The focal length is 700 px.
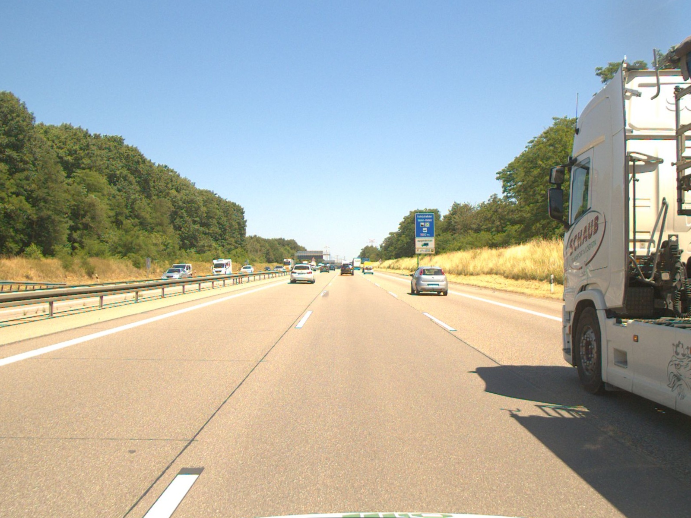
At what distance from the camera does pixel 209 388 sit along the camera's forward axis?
28.0 feet

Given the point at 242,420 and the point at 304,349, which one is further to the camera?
the point at 304,349

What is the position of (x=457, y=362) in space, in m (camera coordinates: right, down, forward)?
(1.80, 1.59, 11.22)

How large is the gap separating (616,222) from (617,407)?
1978 mm

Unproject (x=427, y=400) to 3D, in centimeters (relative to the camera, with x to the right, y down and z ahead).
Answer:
(94, 155, 798)

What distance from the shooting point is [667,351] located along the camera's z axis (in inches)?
256

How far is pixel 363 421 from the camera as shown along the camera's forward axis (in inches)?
274

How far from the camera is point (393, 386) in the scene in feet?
29.3

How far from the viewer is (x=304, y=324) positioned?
18.0 meters

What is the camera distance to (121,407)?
24.7ft

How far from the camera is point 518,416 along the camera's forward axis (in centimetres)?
715

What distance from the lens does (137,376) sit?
945cm

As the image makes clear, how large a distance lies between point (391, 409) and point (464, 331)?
924 centimetres

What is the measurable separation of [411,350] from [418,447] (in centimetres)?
693

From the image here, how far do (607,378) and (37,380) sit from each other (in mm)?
7203

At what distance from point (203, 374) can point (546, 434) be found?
5084mm

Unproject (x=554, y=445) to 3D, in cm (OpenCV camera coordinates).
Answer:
(183, 155, 605)

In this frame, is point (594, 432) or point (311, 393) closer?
point (594, 432)

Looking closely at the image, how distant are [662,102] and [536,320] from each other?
46.1ft

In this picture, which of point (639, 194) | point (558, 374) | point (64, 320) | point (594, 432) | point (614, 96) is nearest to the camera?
point (594, 432)

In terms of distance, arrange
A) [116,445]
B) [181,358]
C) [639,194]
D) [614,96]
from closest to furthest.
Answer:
[116,445] < [639,194] < [614,96] < [181,358]

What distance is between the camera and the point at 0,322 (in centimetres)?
1857
